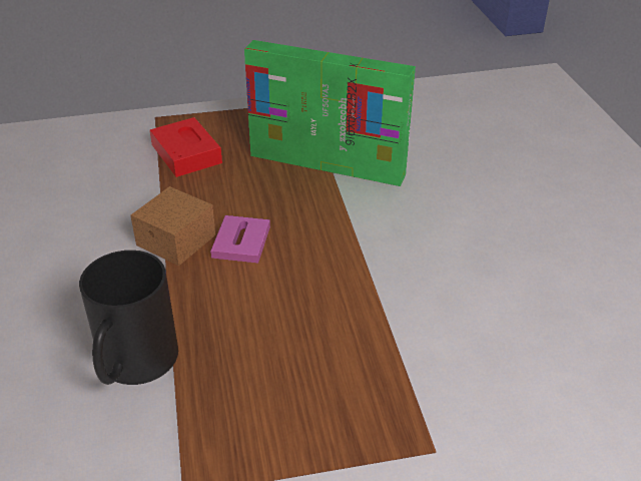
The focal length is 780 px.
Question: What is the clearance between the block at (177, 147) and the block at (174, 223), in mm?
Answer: roughly 92 mm

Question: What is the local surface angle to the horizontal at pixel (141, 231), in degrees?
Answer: roughly 90 degrees

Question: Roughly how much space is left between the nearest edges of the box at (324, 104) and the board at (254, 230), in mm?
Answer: roughly 146 mm

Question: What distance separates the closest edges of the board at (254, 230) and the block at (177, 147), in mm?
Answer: roughly 130 mm

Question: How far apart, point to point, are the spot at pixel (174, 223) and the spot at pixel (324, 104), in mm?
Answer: roughly 268 mm

